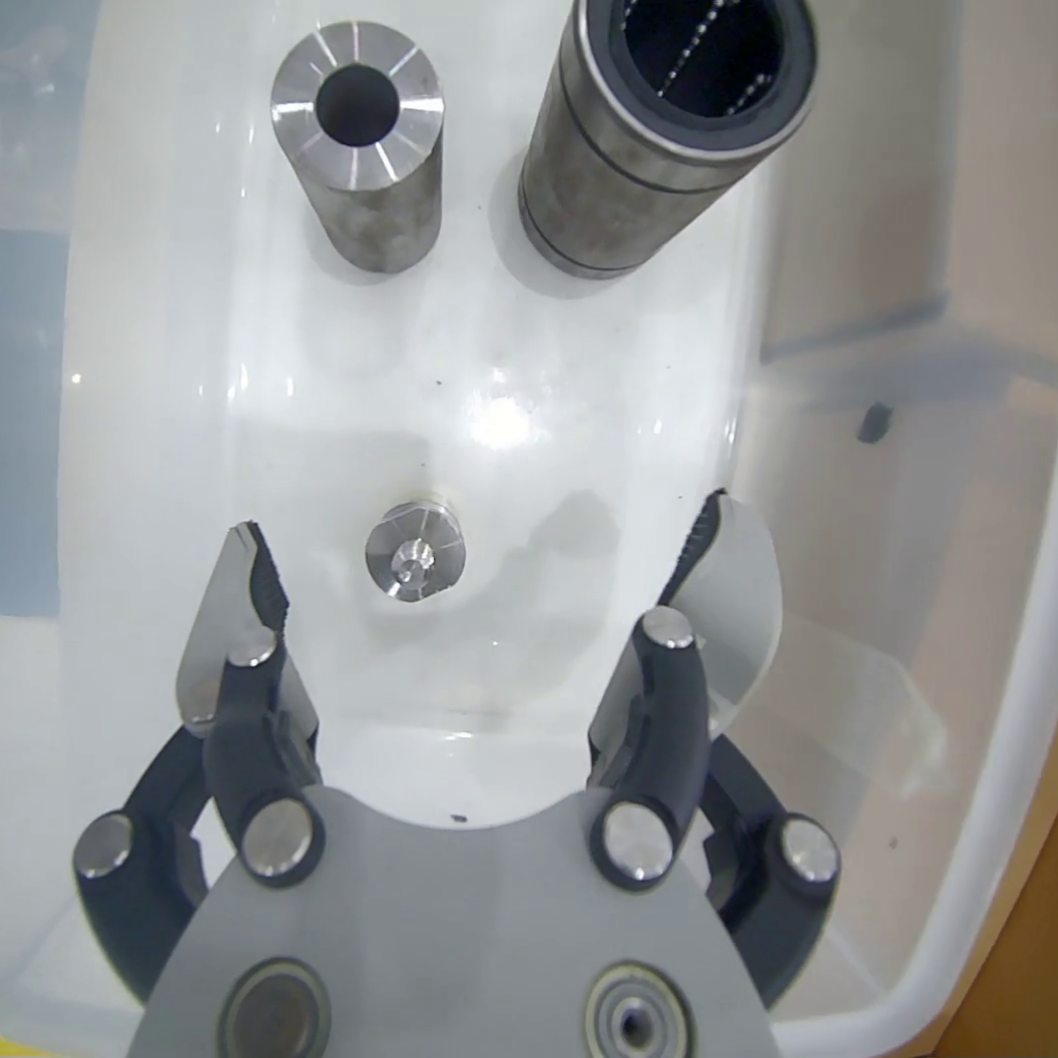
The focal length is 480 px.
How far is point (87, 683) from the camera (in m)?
0.166
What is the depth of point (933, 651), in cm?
9.5
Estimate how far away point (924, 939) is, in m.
0.087
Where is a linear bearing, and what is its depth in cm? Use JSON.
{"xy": [668, 131], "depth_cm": 8.6}
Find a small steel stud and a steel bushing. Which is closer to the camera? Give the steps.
Small steel stud: at (415, 565), depth ≈ 12.3 cm
Steel bushing: at (360, 186), depth ≈ 10.3 cm
Comparison: 10.3 < 12.3
Closer to the camera: steel bushing
